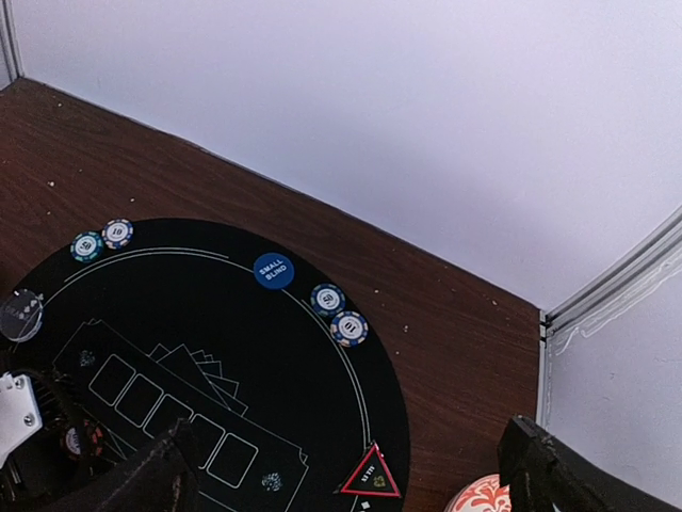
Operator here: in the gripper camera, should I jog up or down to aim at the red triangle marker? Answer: down
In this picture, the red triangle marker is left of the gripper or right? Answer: right
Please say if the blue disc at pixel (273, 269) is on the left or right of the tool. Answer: left
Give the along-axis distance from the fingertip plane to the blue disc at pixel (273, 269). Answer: 31.1 cm
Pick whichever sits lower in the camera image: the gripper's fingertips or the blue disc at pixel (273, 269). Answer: the gripper's fingertips
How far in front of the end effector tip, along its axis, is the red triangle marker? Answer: 12.8 cm
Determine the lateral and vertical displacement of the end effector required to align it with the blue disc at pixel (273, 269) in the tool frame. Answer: left 8.8 cm, then down 9.7 cm
